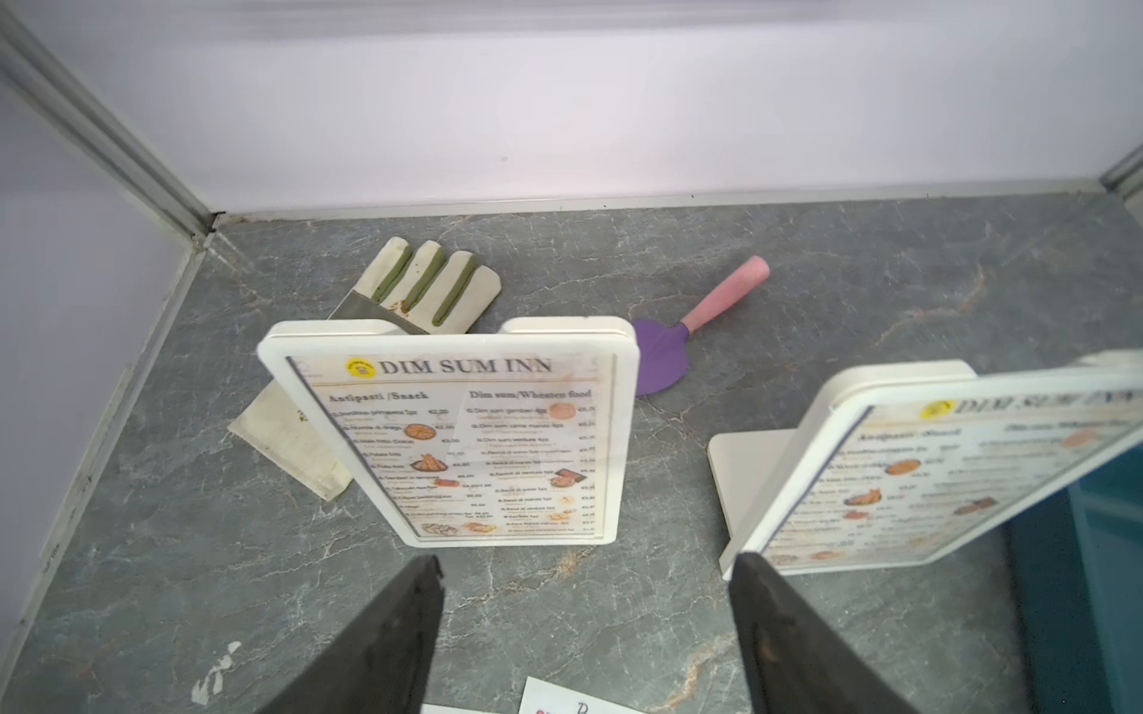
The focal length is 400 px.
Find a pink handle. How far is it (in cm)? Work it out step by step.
Location: (752, 271)
Edge pixels: (687, 327), (765, 262)
Size in pixels = sqrt((765 - 687)^2 + (327 - 262)^2) = 102 px
True size ≈ 10.1 cm
Depth = focal length * true size / size in pixels = 400 * 10.1 / 102 = 39.6 cm
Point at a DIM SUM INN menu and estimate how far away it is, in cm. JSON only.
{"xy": [478, 435], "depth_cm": 21.9}
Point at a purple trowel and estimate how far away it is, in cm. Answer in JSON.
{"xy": [664, 365], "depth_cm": 39.6}
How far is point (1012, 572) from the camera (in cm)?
31.9
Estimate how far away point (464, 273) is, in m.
0.44
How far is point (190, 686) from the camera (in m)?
0.29
